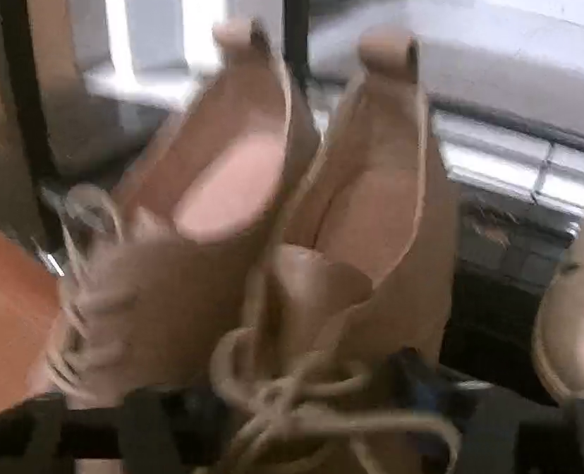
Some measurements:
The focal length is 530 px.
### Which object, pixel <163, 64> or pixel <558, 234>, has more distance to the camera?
pixel <163, 64>

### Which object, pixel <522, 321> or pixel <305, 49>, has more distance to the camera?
pixel <305, 49>

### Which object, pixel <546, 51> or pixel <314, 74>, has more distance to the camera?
pixel <546, 51>

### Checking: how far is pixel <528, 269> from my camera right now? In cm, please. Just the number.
33.2

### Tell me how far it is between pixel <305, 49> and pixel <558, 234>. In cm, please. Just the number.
29.8

